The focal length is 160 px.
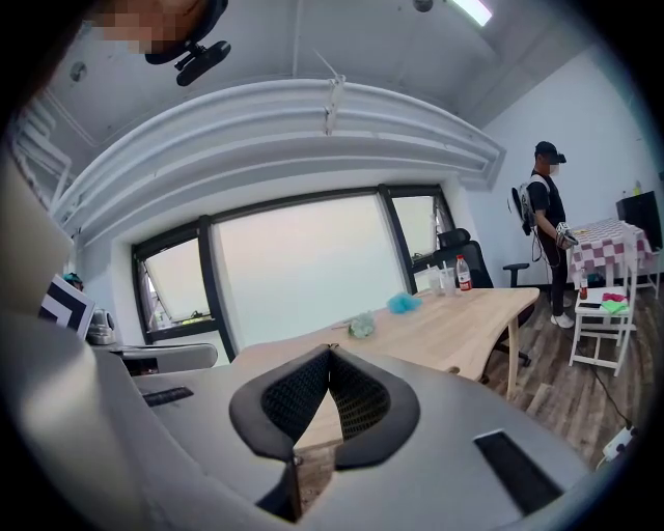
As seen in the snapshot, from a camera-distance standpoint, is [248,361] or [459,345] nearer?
[459,345]

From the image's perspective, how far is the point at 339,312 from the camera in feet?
4.207

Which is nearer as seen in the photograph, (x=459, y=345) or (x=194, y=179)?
(x=459, y=345)

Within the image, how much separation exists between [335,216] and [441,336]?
122.0 cm

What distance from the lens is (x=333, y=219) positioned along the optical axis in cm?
138.1

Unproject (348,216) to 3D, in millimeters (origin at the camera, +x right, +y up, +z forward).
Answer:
(157, 456, 1416)

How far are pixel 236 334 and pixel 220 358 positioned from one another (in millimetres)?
240

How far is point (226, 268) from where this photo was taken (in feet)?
3.762

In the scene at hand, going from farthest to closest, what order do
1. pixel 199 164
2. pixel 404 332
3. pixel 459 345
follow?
pixel 199 164 > pixel 404 332 > pixel 459 345

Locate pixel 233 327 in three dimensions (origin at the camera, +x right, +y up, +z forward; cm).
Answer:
(-78.3, -50.1, 109.4)

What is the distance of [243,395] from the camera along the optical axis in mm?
50

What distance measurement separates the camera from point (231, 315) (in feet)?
3.639

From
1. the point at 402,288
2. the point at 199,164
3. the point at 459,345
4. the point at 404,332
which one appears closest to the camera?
the point at 459,345

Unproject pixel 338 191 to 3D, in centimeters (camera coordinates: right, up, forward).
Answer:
(6.9, 68.1, 136.2)

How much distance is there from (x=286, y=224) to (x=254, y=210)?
29.9cm

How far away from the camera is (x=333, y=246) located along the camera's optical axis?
4.418 ft

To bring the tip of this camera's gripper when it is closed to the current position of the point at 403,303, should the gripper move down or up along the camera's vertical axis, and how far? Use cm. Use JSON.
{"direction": "down", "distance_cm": 15.4}

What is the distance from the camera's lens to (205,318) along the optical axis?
3.263ft

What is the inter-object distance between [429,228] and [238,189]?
2.030 meters

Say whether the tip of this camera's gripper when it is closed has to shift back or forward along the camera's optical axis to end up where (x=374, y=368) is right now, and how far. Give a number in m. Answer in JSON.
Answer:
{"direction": "back", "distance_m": 0.033}

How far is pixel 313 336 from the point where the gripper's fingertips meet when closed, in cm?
76.9

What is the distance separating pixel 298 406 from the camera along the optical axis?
7.1cm

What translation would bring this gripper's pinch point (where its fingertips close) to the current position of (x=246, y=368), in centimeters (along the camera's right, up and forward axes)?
(-34.9, -38.3, 43.2)

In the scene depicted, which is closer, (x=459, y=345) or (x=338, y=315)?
(x=459, y=345)

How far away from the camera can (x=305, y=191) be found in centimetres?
124.8

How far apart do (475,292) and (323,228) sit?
1.191m

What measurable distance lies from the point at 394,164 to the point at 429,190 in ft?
2.451
